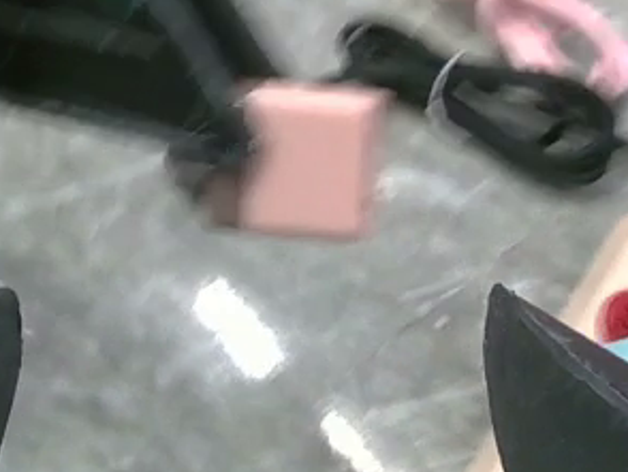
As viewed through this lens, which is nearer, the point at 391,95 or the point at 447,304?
the point at 447,304

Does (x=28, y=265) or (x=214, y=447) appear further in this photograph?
(x=28, y=265)

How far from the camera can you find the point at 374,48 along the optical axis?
0.487 meters

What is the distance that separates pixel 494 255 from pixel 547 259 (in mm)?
26

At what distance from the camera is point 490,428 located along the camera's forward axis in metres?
0.375

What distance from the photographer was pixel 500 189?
442 millimetres

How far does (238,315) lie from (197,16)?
0.210 m

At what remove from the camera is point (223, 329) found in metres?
0.412

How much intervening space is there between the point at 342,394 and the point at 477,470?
75 millimetres

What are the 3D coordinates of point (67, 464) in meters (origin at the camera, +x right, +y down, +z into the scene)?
(-0.113, 0.104, 0.382)

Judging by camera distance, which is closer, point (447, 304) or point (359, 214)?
point (359, 214)

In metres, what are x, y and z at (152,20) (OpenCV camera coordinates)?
(-0.042, -0.056, 0.214)

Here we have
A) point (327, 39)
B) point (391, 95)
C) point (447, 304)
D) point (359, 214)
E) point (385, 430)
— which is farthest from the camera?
point (327, 39)

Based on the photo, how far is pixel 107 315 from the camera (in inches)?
16.61

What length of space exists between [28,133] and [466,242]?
0.865 feet

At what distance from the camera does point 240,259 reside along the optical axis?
433 millimetres

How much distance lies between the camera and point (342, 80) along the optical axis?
0.485 m

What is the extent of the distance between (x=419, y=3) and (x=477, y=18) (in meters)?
0.038

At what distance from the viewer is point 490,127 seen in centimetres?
44.1

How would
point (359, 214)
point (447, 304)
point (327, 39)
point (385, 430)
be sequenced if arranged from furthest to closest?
point (327, 39) > point (447, 304) > point (385, 430) > point (359, 214)

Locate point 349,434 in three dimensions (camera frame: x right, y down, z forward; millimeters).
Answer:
(15, 88, 379)

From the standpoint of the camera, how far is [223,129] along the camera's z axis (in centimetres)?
21.9

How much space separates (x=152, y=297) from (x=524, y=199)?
0.197 meters
